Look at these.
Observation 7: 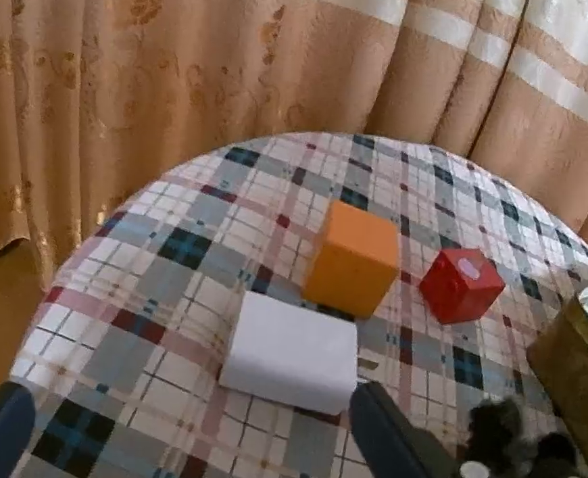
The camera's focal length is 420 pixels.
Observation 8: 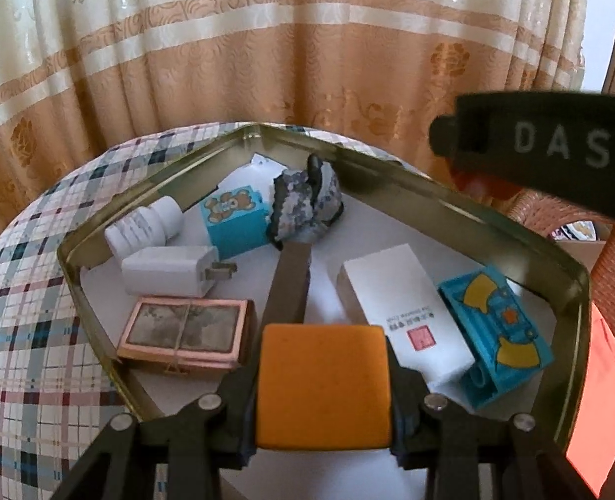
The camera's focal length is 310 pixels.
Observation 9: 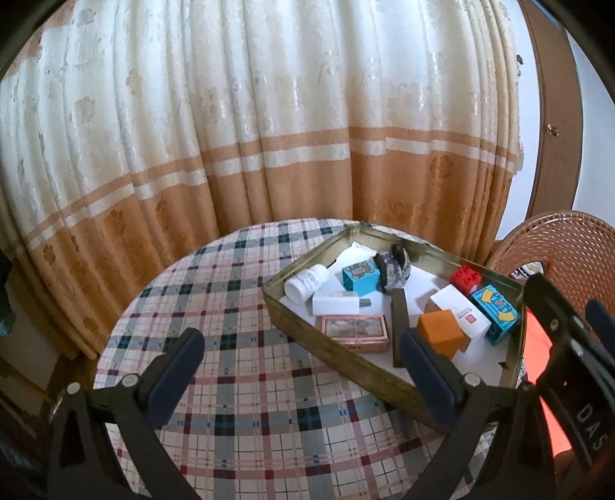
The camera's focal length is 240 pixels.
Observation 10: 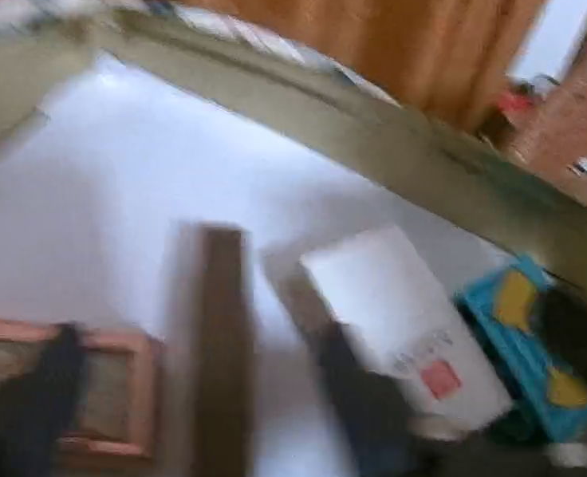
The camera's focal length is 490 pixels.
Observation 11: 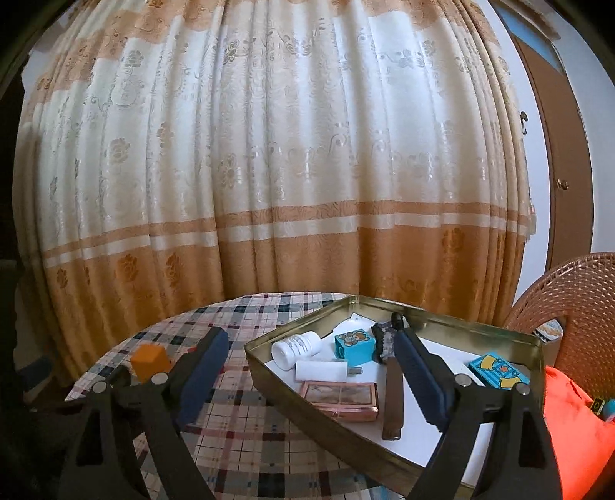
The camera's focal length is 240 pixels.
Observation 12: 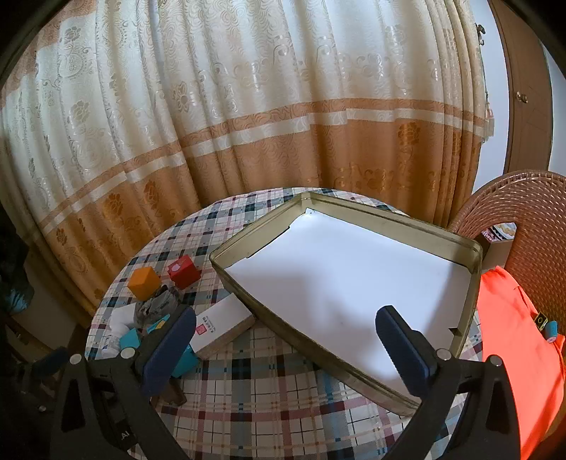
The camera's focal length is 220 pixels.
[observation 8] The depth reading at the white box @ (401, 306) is 13.9cm.
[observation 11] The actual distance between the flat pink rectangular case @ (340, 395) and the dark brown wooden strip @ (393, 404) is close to 5.0cm.
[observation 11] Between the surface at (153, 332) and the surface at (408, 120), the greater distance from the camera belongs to the surface at (408, 120).
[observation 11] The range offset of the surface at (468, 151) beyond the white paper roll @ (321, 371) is 28.7cm.
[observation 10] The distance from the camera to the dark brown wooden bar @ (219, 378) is 13.3cm.
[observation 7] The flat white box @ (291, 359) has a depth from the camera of 15.1cm.
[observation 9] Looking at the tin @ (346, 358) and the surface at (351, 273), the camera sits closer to the tin @ (346, 358).
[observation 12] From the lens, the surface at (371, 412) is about 13.3cm away.
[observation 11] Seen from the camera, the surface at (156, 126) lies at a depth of 41.1cm.
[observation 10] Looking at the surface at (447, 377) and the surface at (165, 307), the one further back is the surface at (165, 307).
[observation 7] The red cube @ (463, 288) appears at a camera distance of 21.5cm.
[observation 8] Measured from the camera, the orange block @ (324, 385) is 8.0cm away.
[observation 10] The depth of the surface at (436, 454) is 8.1cm.
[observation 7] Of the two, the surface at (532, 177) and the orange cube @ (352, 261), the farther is the surface at (532, 177).
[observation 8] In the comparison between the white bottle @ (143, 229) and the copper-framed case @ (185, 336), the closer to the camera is the copper-framed case.
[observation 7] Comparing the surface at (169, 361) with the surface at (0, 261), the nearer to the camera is the surface at (169, 361).
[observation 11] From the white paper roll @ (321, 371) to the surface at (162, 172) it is 54.6cm.
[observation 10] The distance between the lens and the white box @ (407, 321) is 15.1cm.
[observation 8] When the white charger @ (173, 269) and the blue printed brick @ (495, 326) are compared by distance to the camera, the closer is the blue printed brick.
